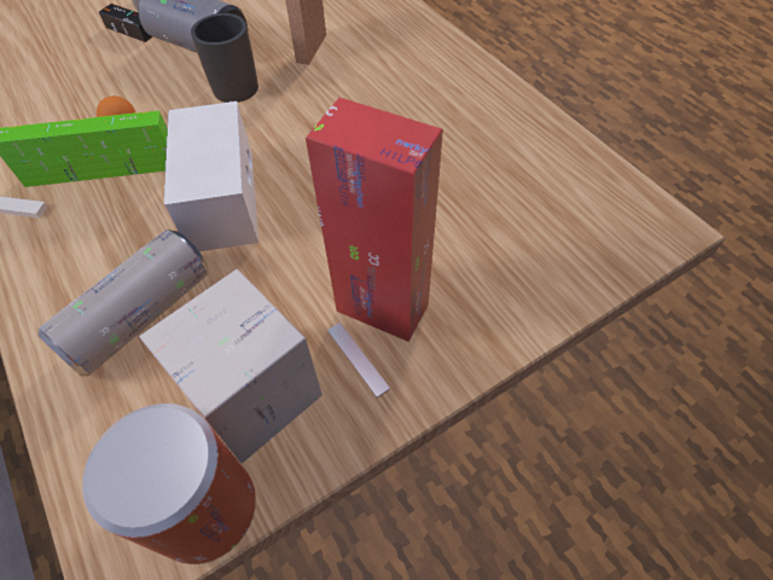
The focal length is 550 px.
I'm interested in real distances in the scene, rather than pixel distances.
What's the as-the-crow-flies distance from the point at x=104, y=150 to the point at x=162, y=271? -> Approx. 18.6 cm
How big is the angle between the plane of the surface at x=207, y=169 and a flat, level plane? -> Approx. 0 degrees
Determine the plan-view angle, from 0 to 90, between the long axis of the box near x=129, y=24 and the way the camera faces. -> Approx. 59 degrees
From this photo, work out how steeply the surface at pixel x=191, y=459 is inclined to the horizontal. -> Approx. 0 degrees
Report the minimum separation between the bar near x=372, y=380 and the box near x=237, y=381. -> Approx. 3.4 cm
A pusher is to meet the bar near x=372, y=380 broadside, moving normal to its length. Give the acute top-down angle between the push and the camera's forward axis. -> Approx. 55 degrees
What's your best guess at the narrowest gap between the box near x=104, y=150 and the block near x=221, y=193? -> Approx. 1.3 cm
